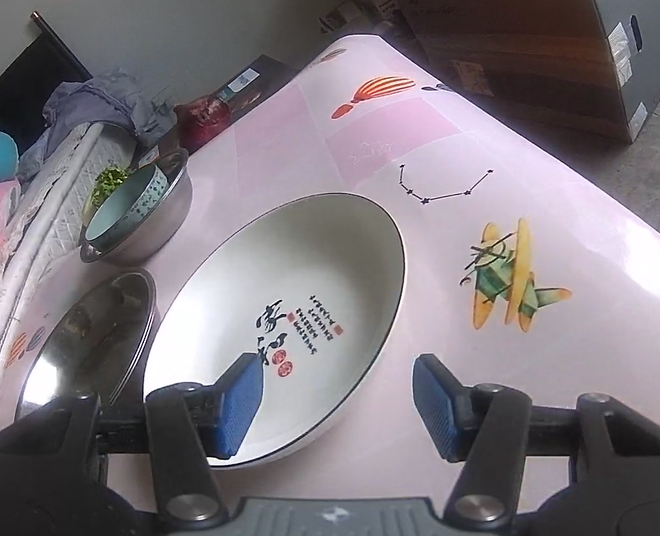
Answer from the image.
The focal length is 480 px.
<question>How far does the camera sit from point (207, 194)? (Unit: centimeters)</question>
<answer>52.5 centimeters.</answer>
<question>Tell me whether point (547, 134) is closer to the camera than point (173, 222). (Y/N)</question>
<answer>N.</answer>
<question>How distant is point (493, 379) from point (547, 134)? (Unit: centimeters)</question>
<answer>97.3 centimeters.</answer>
<question>Give the depth of point (469, 293) relative to the camera. (Unit: centimeters)</question>
<answer>24.3 centimeters.</answer>
